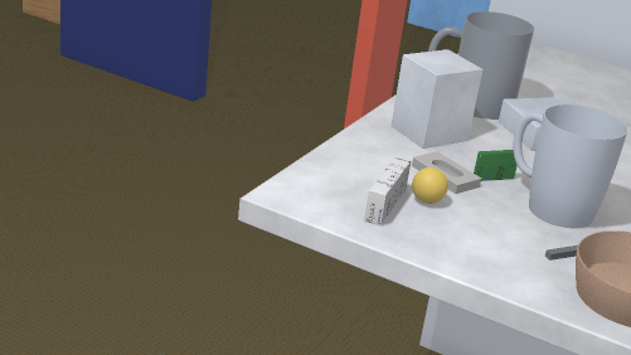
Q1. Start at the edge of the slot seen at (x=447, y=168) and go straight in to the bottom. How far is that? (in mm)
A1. about 7 mm

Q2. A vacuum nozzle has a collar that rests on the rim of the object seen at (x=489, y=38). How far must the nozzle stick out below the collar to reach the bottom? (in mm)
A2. about 116 mm

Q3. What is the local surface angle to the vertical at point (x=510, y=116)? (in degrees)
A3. about 1 degree

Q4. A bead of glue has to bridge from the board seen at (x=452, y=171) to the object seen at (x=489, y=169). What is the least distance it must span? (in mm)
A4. about 5 mm

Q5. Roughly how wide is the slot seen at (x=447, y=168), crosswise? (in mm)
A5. about 19 mm

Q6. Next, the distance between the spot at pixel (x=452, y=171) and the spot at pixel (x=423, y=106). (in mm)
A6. about 96 mm

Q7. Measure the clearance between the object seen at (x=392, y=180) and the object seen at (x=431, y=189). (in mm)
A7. about 8 mm

